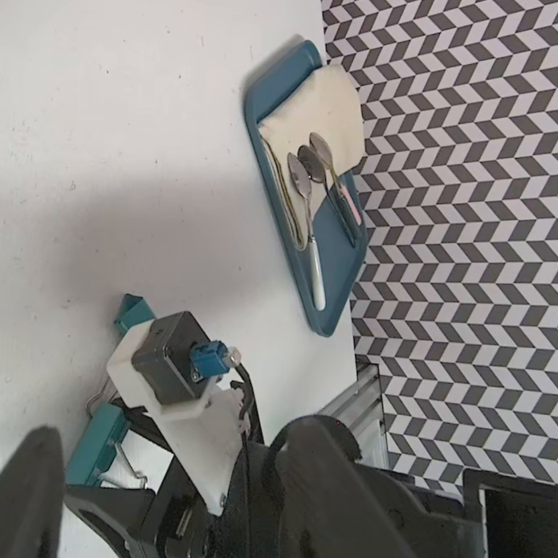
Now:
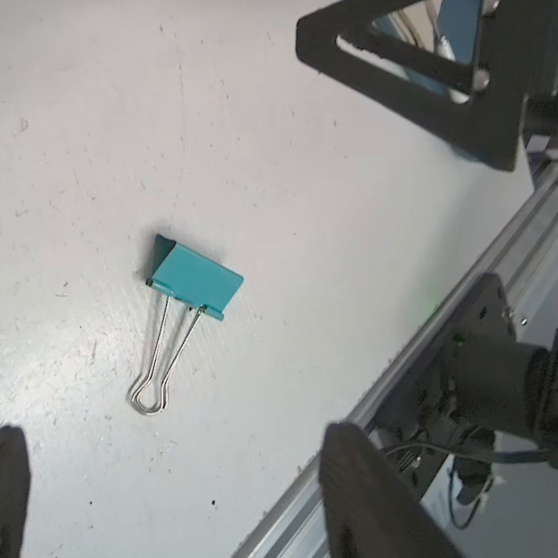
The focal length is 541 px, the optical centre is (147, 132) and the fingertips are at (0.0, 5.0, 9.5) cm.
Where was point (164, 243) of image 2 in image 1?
[132, 298]
